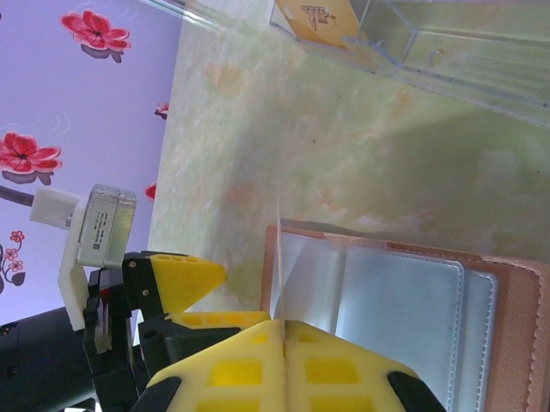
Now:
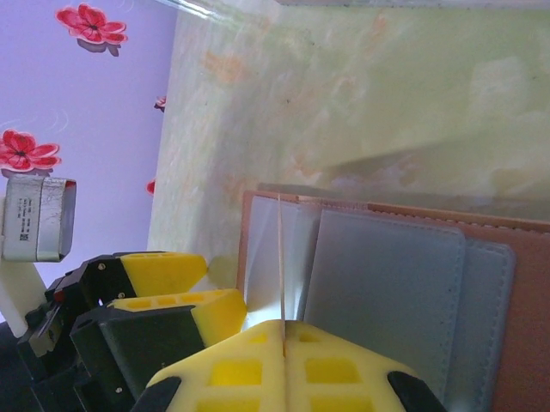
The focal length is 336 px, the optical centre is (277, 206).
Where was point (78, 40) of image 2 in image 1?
[82, 46]
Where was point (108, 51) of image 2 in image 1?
[111, 58]
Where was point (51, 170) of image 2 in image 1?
[51, 173]
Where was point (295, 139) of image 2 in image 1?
[321, 176]
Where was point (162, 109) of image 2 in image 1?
[164, 116]
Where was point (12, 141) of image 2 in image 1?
[13, 143]
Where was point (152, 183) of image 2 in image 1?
[152, 188]
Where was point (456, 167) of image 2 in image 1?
[466, 225]
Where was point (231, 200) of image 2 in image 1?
[252, 219]
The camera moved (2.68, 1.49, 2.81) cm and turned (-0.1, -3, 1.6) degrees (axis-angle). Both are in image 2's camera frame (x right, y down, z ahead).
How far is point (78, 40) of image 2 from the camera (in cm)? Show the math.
Match in image 1: (82, 46)
Lens distortion: small
Without the rotation = (82, 46) rotated by (0.1, 3, -1.6) degrees = (100, 55)
Shift in x = 100 - 78 = 22 px
Pixels from centre = 100 - 277 = -177 px
Depth = (focal length · move right - pixels from centre · move ahead) / shift = (336 · 2.68 - (-177) · 2.81) / 22 = (900.48 - (-497.37)) / 22 = 1397.85 / 22 = 63.5 cm
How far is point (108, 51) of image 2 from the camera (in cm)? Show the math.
Match in image 1: (111, 58)
Lens distortion: small
Without the rotation = (111, 58) rotated by (0.1, 3, -1.6) degrees = (128, 65)
Shift in x = 128 - 108 = 20 px
Pixels from centre = 128 - 277 = -149 px
Depth = (focal length · move right - pixels from centre · move ahead) / shift = (336 · 2.68 - (-149) · 2.81) / 20 = (900.48 - (-418.69)) / 20 = 1319.17 / 20 = 66.0 cm
